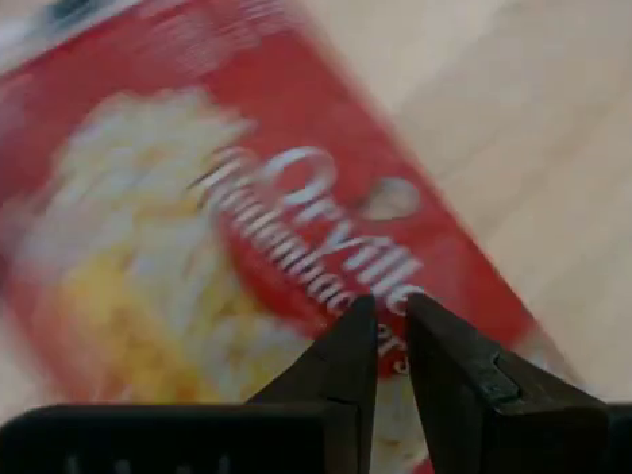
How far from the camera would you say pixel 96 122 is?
0.393 ft

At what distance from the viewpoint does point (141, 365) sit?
11.2 centimetres

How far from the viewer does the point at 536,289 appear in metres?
0.13

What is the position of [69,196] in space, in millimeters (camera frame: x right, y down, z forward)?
(-63, -10, 117)

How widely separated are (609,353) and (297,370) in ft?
0.36

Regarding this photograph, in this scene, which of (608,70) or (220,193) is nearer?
(220,193)

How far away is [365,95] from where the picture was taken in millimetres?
129

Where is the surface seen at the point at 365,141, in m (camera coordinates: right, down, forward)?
(0.014, -0.026, 0.120)

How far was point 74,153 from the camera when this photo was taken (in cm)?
11.9

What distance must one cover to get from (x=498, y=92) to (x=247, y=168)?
3.20 inches

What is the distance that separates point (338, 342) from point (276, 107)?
7.1cm

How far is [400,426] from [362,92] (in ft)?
0.30

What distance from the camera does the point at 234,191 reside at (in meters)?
0.12

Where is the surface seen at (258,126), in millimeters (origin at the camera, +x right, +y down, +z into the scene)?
(-15, -30, 120)

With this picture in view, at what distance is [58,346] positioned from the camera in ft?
0.37

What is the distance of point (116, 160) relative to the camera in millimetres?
118

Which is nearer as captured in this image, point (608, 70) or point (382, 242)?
point (382, 242)

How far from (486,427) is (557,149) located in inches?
4.23

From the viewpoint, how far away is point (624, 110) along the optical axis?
0.14m

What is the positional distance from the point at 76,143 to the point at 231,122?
0.04 m
